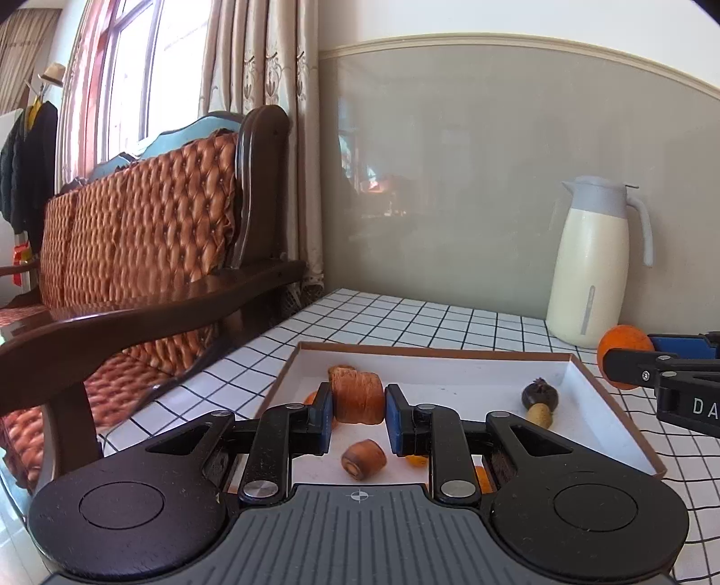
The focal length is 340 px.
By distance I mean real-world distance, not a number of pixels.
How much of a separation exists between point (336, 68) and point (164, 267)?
0.60 meters

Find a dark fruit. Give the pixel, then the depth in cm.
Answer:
(540, 396), 31.6 cm

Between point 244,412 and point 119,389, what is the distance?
0.48 meters

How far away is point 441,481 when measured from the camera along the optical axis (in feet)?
0.21

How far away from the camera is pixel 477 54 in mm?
505

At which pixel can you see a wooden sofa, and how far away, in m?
(149, 251), 0.702 m

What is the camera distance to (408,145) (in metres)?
0.63

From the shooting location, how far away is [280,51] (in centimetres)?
58.6

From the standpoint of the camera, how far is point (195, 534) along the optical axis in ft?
0.14

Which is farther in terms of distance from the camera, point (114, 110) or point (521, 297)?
point (114, 110)

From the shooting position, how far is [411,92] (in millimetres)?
590

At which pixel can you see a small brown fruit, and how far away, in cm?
[363, 458], 24.6 cm

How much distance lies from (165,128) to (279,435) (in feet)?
4.78

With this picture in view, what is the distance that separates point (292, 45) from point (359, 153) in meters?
0.32

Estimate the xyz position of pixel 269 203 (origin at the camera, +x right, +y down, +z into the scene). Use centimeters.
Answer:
(-18.7, -22.4, 66.0)

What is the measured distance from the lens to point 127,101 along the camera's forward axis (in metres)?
1.24

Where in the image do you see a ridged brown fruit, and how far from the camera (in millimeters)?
(358, 396), 137 millimeters

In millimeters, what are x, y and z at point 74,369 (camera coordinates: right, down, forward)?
(-324, 67, 278)

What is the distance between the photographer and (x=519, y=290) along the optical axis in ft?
2.06

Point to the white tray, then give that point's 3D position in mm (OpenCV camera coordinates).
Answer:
(603, 396), at (257, 90, 279)

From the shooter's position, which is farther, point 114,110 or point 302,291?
point 114,110

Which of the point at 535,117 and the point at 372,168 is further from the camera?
the point at 372,168
